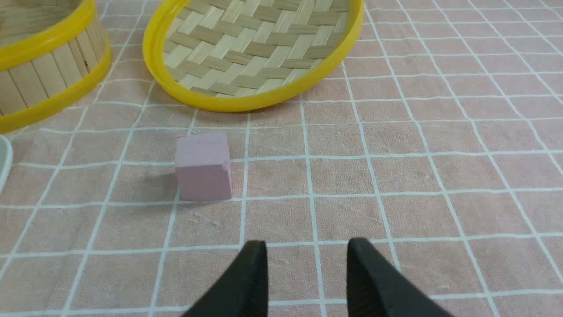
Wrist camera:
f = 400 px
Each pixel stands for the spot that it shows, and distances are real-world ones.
The point at 540,262 and the point at 76,301 are 0.268m apart.
The point at 11,277 sits 0.230m from the camera.
The point at 76,301 appears at a camera distance of 0.220m.
